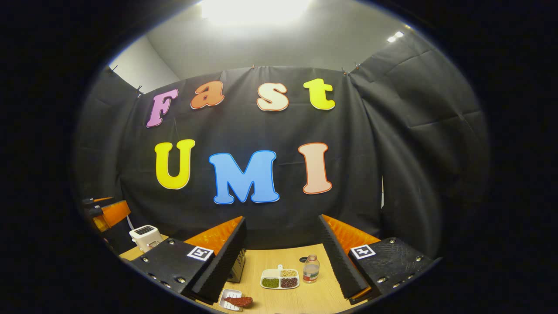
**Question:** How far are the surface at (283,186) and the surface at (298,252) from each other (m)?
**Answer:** 0.431 m.

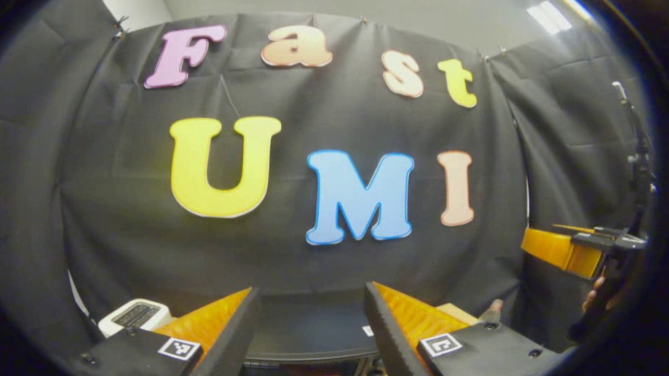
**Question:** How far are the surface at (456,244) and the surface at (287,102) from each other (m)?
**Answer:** 0.858 m.

